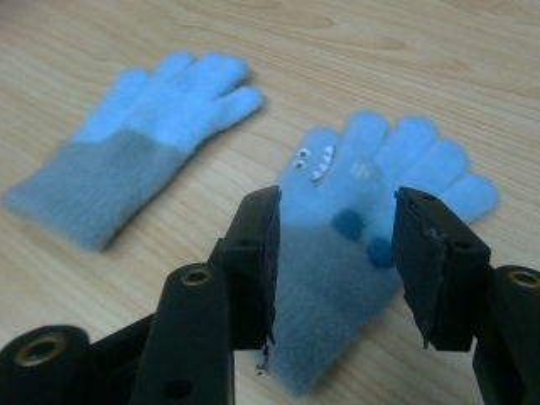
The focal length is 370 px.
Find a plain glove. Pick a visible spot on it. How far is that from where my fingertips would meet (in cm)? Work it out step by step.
Where the fingertips would meet: at (330, 223), depth ≈ 11.2 cm
Plain glove: at (125, 140), depth ≈ 18.1 cm
Forward = object depth − fingertip depth = 18.1 − 11.2 = 6.9 cm
Right of the fingertips ≈ -9.6 cm
Down from the fingertips ≈ -3.7 cm
Straight-line distance = √(forward² + right² + down²) = √(6.9² + (-9.6)² + (-3.7)²) = 12.4 cm
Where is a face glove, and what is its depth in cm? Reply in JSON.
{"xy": [367, 203], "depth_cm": 16.4}
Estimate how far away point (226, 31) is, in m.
0.24
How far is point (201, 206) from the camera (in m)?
0.17
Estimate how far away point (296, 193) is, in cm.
17.2
